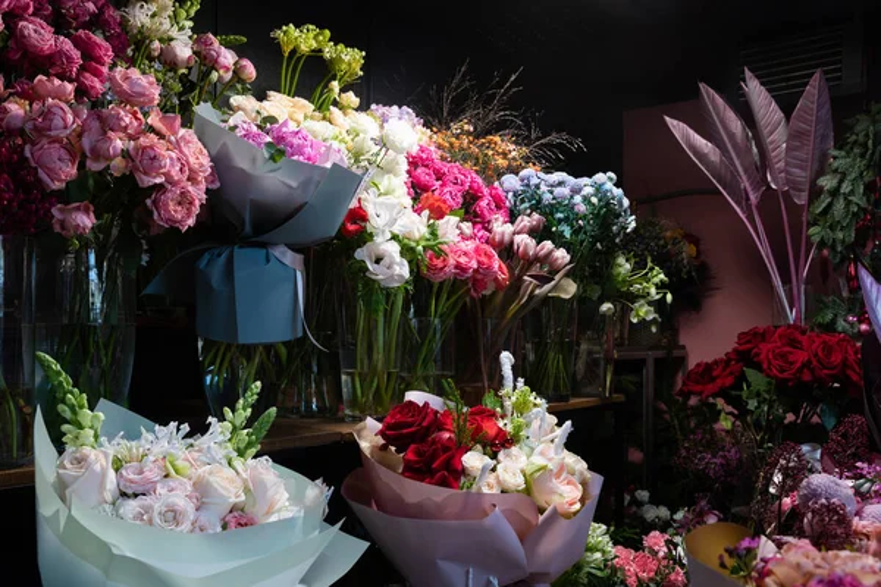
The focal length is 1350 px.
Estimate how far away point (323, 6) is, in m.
3.127
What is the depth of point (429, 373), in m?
2.624
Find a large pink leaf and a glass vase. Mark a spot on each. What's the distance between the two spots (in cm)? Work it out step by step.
Large pink leaf: at (809, 138), depth ≈ 385.4 cm
Glass vase: at (84, 323), depth ≈ 223.3 cm
Offset in the image plane ≈ 171.5 cm
Depth offset = 385.4 - 223.3 = 162.1 cm
Total distance = √(offset in the image plane² + depth offset²) = √(171.5² + 162.1²) = 236.0 cm
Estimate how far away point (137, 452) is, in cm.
204.7
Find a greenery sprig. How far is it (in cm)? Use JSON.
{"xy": [72, 407], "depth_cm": 205.6}
